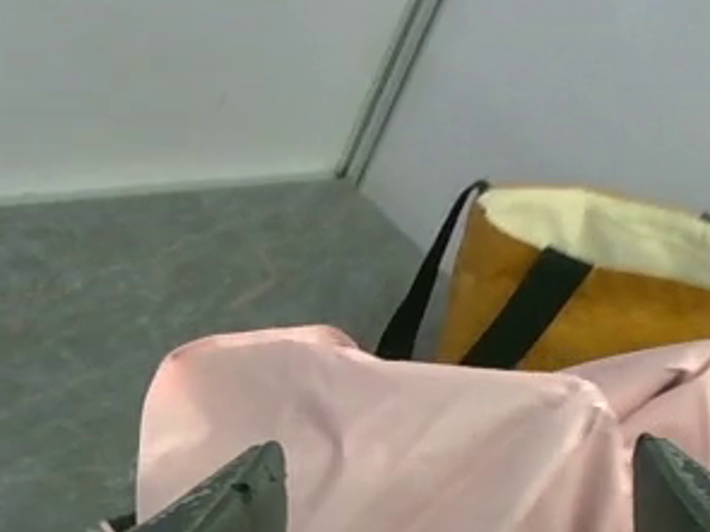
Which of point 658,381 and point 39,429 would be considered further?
point 39,429

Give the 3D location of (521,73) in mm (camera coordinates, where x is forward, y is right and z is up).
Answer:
(998, 176, 202)

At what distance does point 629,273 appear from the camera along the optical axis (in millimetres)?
578

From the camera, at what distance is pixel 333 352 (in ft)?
0.931

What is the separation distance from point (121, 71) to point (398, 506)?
0.695 metres

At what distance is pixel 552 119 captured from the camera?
0.977 metres

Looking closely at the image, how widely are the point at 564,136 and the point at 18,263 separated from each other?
532 millimetres

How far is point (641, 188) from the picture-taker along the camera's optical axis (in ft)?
2.995

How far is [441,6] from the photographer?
1.056 meters

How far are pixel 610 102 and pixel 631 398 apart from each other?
69.2 cm

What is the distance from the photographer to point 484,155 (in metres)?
1.041

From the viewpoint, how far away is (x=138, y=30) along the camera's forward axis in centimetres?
86.1

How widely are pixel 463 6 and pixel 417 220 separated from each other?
9.52 inches

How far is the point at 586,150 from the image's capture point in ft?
3.123

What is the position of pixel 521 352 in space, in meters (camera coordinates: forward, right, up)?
(0.610, 0.109, -0.057)

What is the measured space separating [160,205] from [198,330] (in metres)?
0.181

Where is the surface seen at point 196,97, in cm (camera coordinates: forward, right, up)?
(94.9, -15.0, 16.0)

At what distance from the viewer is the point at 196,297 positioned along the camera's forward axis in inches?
32.86

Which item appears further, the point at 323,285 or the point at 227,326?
the point at 323,285

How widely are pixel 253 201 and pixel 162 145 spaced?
0.106 m

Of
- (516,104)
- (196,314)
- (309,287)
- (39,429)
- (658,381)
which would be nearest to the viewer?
(658,381)

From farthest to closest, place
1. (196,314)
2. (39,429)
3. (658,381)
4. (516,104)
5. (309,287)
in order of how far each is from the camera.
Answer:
(516,104)
(309,287)
(196,314)
(39,429)
(658,381)
